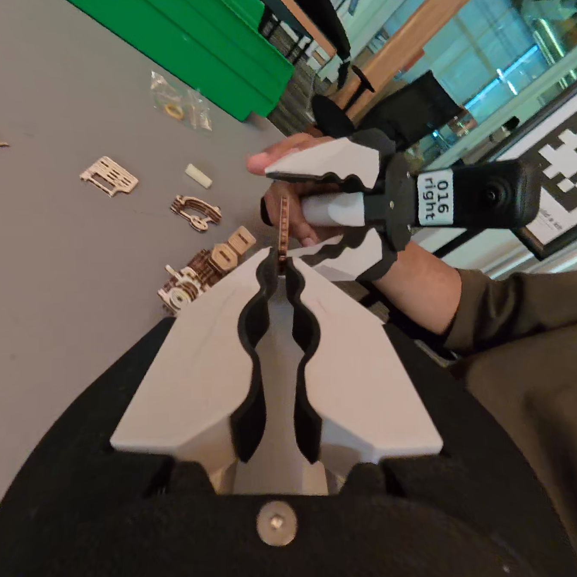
- range the part-built wooden model at (199, 275) to the plastic bag at (181, 101) (centimeters): 26.0
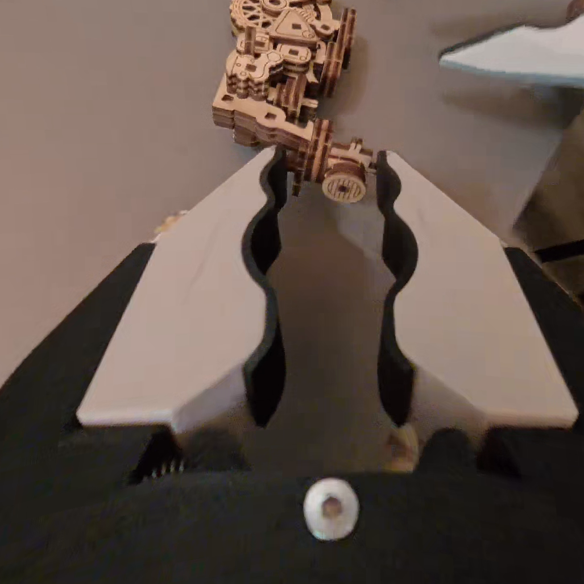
- range the worktop at (59, 65) to the spot at (481, 314) (centimeters): 15.0
